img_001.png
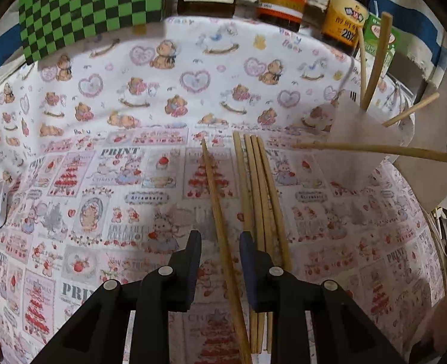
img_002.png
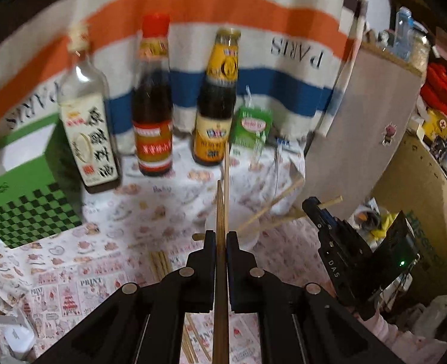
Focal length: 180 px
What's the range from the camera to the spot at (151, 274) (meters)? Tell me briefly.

Estimated at 0.310 metres.

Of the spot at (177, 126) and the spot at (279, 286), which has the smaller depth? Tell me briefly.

Closer: the spot at (279, 286)

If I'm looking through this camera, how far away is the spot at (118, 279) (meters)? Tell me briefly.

Roughly 0.282 metres from the viewpoint.

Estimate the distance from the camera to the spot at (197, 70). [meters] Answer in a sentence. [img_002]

The depth is 0.238 metres.

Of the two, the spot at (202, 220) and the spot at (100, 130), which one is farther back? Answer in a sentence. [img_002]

The spot at (202, 220) is further.

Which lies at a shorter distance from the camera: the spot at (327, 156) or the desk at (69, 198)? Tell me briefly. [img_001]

Should be the desk at (69, 198).

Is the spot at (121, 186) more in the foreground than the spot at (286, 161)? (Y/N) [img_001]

Y.

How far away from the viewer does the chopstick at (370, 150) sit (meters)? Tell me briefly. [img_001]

Maybe 0.155 metres.

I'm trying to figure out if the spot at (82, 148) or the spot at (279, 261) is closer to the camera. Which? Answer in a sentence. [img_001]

The nearer one is the spot at (279, 261).

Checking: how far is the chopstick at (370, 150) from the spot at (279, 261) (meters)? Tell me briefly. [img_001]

Looks like 0.155 metres.

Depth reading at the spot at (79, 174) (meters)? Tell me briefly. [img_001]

About 0.170 metres.

